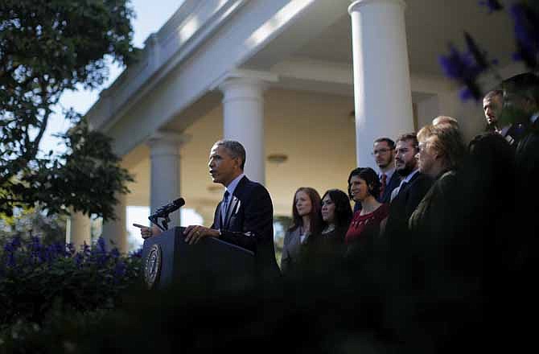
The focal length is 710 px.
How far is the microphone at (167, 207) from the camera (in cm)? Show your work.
Opposite edges: (150, 220), (184, 199)
Physical size across the view ~ 26.6 cm
Size in pixels = sqrt((184 - 150)**2 + (220 - 199)**2) = 40 px
Distance = focal length * physical size / size in pixels = 710 * 26.6 / 40 = 472.1 cm
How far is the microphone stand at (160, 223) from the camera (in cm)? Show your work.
Opposite edges: (148, 218), (169, 218)
Physical size across the view ~ 14.6 cm
Size in pixels = 169 - 148 = 21 px
Distance = focal length * physical size / size in pixels = 710 * 14.6 / 21 = 493.6 cm
